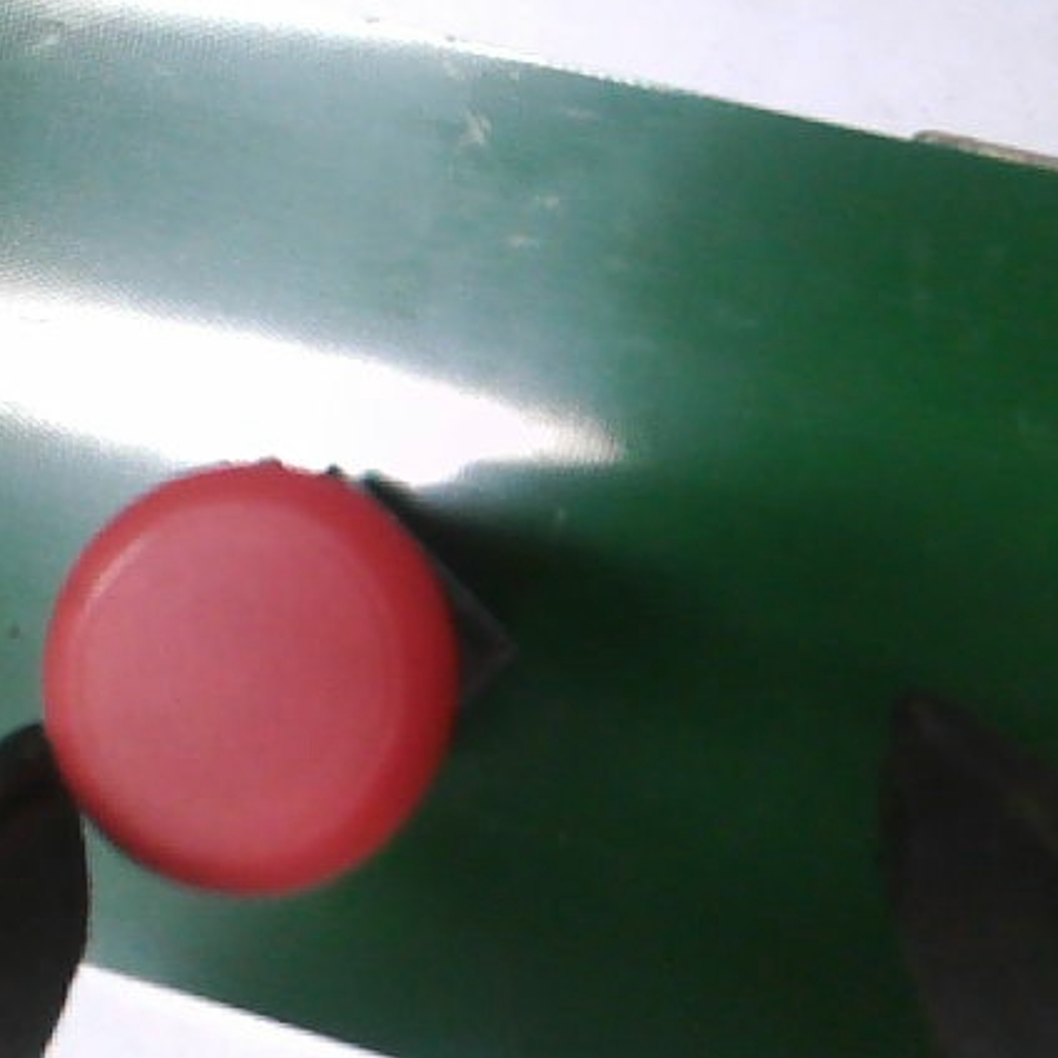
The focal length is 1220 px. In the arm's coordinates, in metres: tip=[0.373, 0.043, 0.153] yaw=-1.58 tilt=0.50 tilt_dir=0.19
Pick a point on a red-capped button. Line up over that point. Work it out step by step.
Red-capped button: pixel (255, 637)
Going straight down, the gripper lands at: (536, 747)
Error right in the image ≈ -0.015 m
Error up in the image ≈ 0.016 m
Image right, in the arm's axes = (cos(yaw), sin(yaw)) = (cos(-1.58), sin(-1.58)) = (-0.009, -1.000)
Image up, in the arm's axes = (-sin(yaw), cos(yaw)) = (1.000, -0.009)
Move = error right * image right + error up * image up = -0.015 * (-0.009, -1.000) + 0.016 * (1.000, -0.009) = (0.016, 0.015) m
New position = tip + move = (0.373, 0.043) + (0.016, 0.015) = (0.389, 0.058) m
Length of the move = sqrt(0.016^2 + 0.015^2) = 0.022 m
Lined up already (within 0.02 m)? 0.022 >= 0.02, so no
